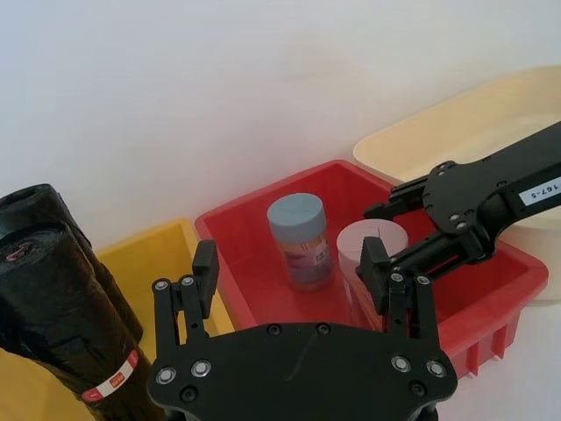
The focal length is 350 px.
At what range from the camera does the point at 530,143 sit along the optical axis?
0.648 feet

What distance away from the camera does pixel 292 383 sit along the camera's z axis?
10.3cm

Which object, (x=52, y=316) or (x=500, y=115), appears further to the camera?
(x=500, y=115)

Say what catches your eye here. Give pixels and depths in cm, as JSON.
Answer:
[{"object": "garbage bag", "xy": [75, 325], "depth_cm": 18.1}]

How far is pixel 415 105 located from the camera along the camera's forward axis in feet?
1.63

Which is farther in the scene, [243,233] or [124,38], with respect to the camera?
[243,233]

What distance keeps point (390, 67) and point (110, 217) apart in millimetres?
390

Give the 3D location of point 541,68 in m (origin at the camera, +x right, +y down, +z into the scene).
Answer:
(0.361, -0.197, 0.471)

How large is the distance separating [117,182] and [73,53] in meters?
0.12

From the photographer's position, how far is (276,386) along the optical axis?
103 mm

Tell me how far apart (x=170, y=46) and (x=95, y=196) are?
16.1cm

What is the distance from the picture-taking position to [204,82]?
0.35m

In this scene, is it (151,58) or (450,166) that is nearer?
(450,166)

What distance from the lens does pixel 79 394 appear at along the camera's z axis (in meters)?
0.20

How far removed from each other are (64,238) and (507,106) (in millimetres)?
562

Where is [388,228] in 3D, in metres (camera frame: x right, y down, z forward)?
(0.077, 0.012, 0.242)

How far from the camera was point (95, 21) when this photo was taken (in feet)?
0.96

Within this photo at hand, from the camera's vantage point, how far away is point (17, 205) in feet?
0.79
